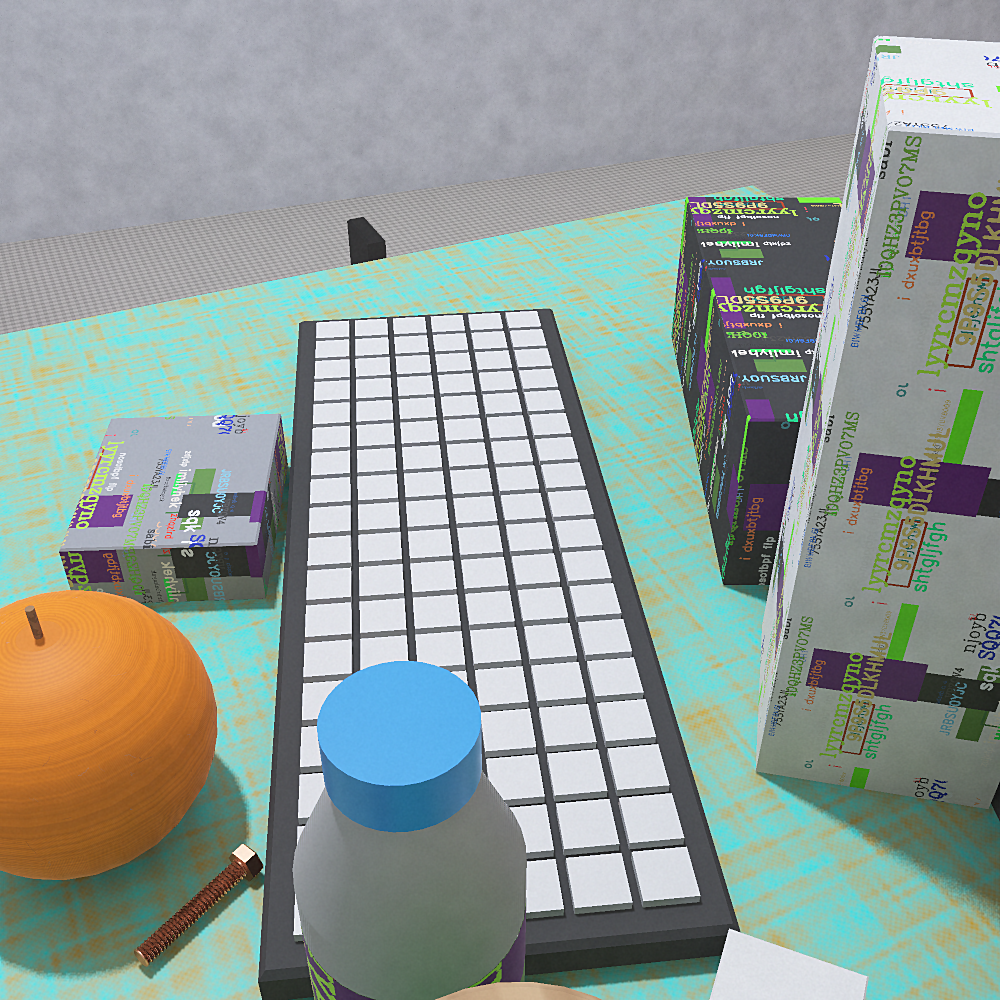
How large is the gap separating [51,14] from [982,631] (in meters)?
2.432

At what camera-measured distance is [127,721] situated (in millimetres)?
305

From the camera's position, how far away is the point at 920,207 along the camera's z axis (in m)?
0.252

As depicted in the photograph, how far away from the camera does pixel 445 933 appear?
216 millimetres

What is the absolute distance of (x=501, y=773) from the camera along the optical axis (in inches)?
13.77

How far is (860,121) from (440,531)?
0.703 ft

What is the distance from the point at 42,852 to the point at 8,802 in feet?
0.059

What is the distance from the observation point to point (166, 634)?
1.087 feet

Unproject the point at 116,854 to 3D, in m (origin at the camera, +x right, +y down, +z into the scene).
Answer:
(-0.105, 0.097, 0.315)

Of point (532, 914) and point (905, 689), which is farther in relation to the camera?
point (905, 689)

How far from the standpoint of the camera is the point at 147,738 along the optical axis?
0.308 meters

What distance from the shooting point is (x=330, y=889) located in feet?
0.715

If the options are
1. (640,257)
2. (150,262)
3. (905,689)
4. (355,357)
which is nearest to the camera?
(905,689)

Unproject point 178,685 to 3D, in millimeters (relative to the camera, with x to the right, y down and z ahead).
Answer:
(-90, 52, 321)

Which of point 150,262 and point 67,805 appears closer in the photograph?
point 67,805

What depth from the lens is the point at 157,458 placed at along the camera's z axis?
46.2 centimetres

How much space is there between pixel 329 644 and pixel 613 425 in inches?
7.70

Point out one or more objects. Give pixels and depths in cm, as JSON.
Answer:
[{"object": "keyboard", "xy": [502, 595], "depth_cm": 41.4}, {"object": "bolt", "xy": [201, 903], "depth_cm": 32.6}]
